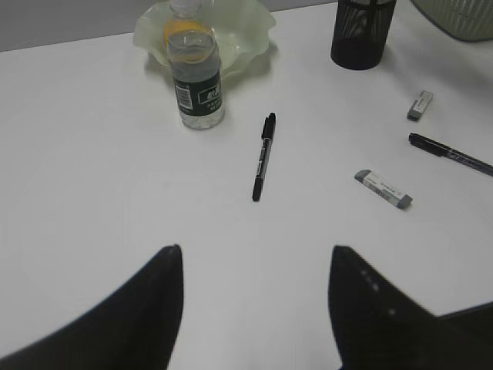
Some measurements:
Question: Would moving the gripper 600 mm in its pointing direction leave it still before the bottle at pixel x=190, y=44? (Y/N)
Answer: N

Question: With depth held fixed, what translation aligns the gripper with the bottle at pixel x=190, y=44?
Answer: It needs 67 mm left and 56 mm up.

Question: Tell me the sideways distance I'd have to cover to line up with the eraser at pixel x=373, y=181.
Answer: Close to 137 mm right.

Question: How far forward along the tool axis does the eraser at pixel x=373, y=181 sit relative to the gripper's fingertips?
Answer: That'd be 293 mm.

